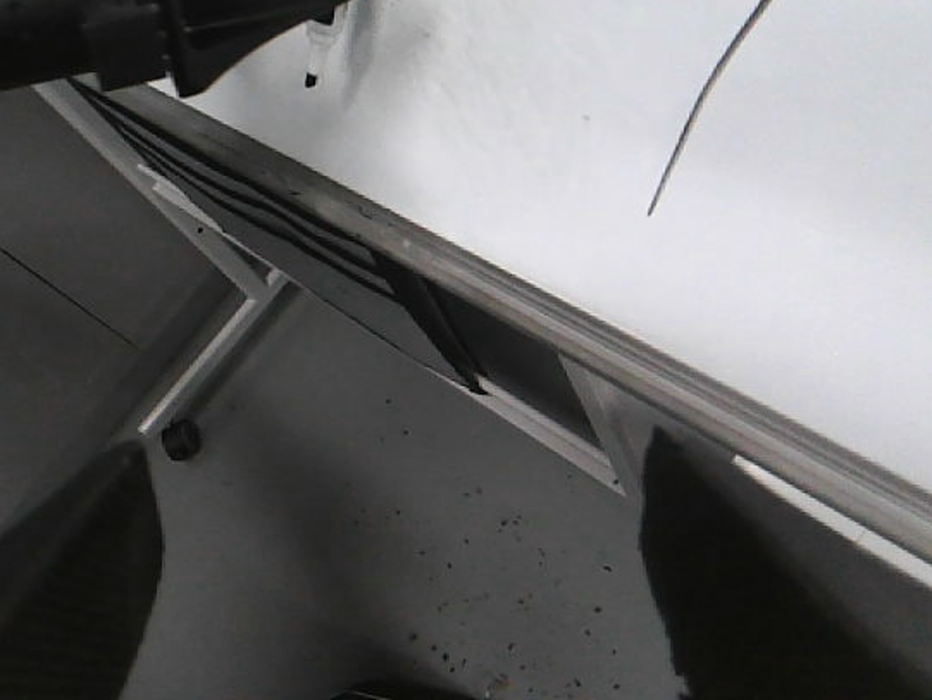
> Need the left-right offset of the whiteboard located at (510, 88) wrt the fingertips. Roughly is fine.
right: 4 cm
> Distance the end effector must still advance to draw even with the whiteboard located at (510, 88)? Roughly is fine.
about 20 cm
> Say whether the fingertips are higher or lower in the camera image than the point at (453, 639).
higher
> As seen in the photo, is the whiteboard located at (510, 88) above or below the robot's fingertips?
above
